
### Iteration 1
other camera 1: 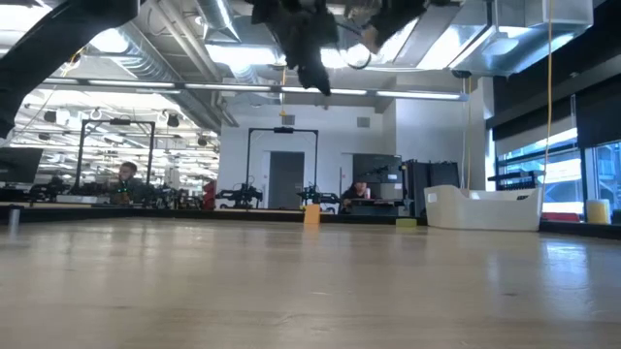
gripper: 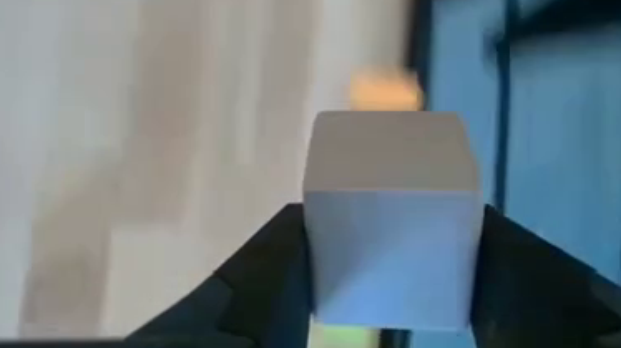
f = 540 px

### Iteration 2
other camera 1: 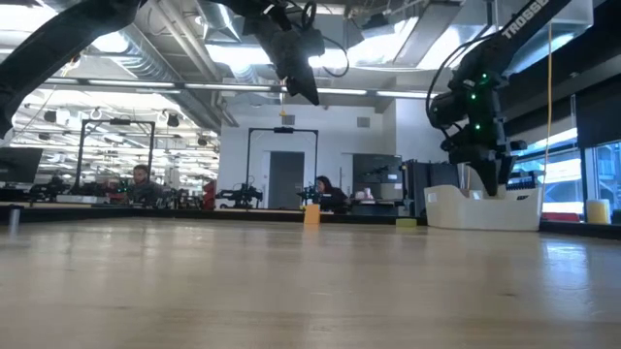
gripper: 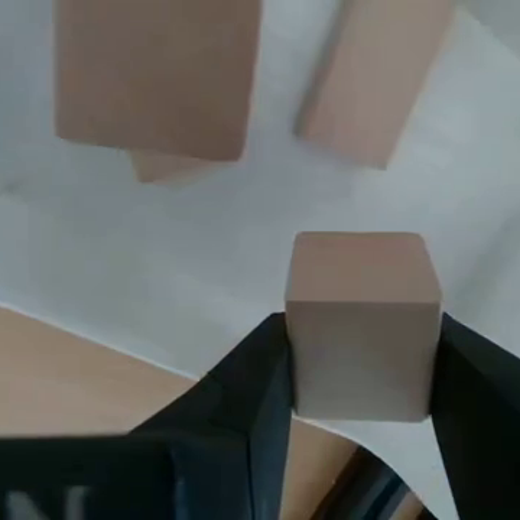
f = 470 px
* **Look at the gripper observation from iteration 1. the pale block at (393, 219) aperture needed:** 30 millimetres
